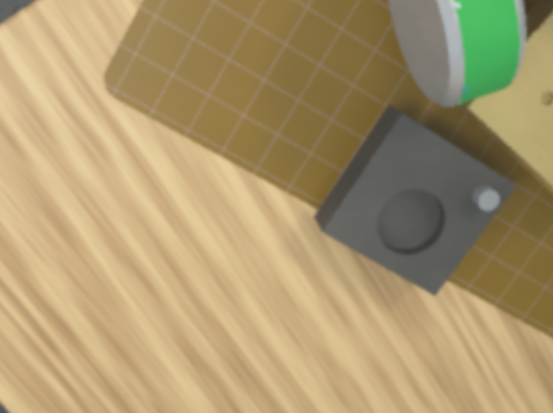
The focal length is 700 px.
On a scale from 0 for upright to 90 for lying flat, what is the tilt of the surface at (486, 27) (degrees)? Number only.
85
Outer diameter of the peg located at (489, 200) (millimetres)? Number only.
12
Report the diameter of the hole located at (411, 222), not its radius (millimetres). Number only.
38
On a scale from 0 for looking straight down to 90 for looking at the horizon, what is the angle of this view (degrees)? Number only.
20
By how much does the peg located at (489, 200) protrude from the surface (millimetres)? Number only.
8
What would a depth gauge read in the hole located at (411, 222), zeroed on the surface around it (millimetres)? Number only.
8
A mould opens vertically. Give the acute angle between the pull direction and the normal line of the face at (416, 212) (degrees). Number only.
0
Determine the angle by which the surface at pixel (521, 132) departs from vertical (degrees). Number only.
90
